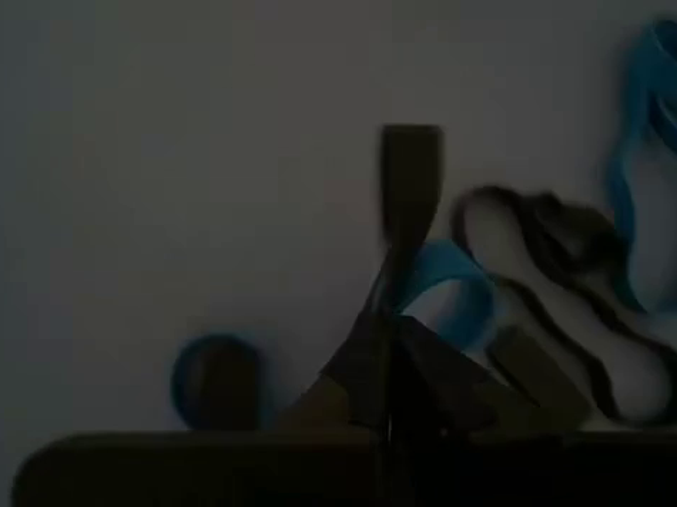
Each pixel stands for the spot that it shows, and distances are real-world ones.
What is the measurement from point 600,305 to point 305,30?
20.1cm

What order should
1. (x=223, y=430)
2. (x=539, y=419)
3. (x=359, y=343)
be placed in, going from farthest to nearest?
1. (x=223, y=430)
2. (x=359, y=343)
3. (x=539, y=419)

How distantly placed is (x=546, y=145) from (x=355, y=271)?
120 millimetres

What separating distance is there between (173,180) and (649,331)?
248 millimetres

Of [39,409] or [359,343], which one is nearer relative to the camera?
[359,343]

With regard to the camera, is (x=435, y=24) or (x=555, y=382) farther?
(x=435, y=24)

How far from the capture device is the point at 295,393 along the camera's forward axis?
217 mm

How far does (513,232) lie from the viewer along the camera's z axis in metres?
0.230

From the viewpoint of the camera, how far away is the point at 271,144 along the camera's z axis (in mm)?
228

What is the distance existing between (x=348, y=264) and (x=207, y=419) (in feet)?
0.313

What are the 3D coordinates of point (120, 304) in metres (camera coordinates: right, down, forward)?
(-0.101, 0.024, 0.216)

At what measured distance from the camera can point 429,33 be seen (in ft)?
0.786

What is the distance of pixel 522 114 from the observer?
0.782ft

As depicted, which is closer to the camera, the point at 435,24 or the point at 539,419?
the point at 539,419

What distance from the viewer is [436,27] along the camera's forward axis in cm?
24.0

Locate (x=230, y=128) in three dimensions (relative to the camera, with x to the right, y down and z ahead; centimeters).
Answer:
(-5.3, -6.1, 22.8)

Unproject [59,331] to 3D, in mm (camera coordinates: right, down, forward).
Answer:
(-128, 36, 213)

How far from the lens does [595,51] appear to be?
245 millimetres

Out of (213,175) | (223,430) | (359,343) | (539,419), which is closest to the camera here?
(539,419)

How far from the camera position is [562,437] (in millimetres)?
37

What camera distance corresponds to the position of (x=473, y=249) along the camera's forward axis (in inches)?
9.00

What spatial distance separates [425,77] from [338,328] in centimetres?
13.5

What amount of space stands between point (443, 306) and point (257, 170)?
11.2 cm
